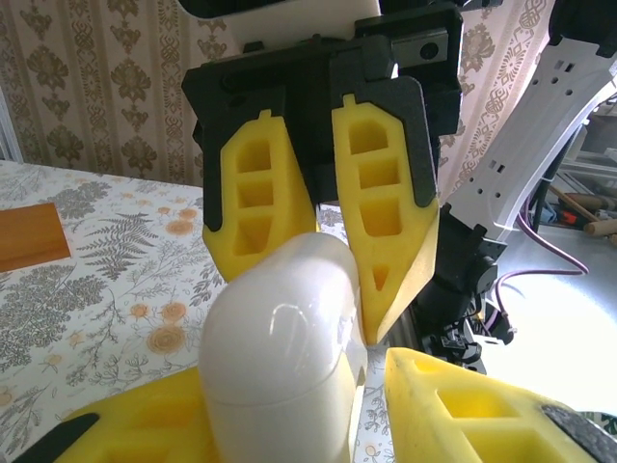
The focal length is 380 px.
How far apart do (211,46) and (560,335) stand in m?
0.685

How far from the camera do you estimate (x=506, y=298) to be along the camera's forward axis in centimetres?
56.1

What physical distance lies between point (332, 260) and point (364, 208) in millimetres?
27

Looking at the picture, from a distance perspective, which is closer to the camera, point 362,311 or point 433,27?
point 362,311

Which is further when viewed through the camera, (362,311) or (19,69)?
(19,69)

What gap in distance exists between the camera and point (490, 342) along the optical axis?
0.479m

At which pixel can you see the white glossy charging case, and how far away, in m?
[280,357], 0.052 m

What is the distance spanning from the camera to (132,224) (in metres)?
0.573

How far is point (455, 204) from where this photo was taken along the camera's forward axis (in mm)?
412

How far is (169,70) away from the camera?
25.06 inches

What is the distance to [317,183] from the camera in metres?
0.159

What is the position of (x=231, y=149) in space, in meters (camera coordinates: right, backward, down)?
(-0.024, -0.112, -0.024)

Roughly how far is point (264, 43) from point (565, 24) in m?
0.349

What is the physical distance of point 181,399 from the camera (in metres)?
0.067

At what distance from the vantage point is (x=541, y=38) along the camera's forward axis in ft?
1.964

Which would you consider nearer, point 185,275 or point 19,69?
point 185,275

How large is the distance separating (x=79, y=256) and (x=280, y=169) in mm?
495

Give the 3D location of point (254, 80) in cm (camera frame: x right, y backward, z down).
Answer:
(-1.9, -12.3, -5.0)
